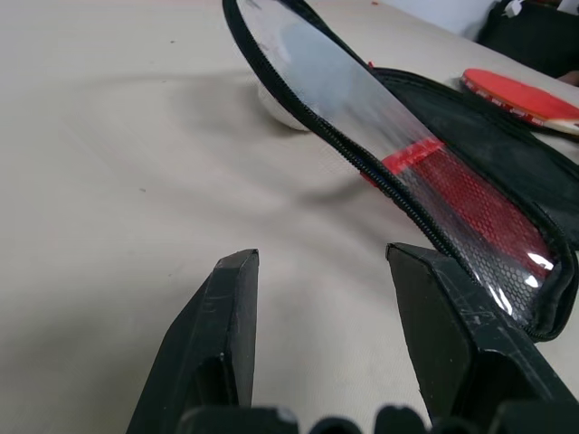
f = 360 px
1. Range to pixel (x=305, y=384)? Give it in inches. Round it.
Close to 5 in.
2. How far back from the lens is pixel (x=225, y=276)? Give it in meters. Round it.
It's about 0.08 m away.
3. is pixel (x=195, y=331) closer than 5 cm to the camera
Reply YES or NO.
NO
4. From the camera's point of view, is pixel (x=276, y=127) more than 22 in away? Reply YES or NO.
NO
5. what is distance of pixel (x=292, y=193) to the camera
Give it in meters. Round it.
The depth is 0.19 m.
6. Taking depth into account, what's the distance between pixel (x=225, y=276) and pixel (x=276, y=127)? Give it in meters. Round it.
Just about 0.17 m.
